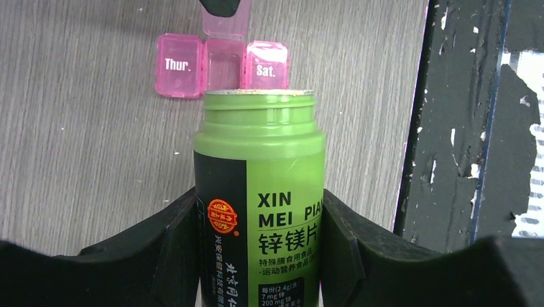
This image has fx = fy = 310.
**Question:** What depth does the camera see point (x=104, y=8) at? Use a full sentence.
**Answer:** The estimated depth of point (x=104, y=8) from the camera is 0.211 m.

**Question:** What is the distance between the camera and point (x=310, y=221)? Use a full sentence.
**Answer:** By my estimate, point (x=310, y=221) is 0.105 m from the camera.

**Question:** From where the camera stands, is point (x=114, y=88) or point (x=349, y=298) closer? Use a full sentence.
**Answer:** Comparing how far point (x=114, y=88) and point (x=349, y=298) are from the camera, the nearer is point (x=349, y=298).

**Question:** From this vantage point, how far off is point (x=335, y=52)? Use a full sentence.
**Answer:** Relative to the camera, point (x=335, y=52) sits at a depth of 0.237 m.

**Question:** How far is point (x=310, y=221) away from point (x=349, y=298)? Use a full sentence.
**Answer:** The distance from point (x=310, y=221) to point (x=349, y=298) is 0.075 m.

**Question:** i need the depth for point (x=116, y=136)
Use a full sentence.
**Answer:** Seen from the camera, point (x=116, y=136) lies at a depth of 0.213 m.

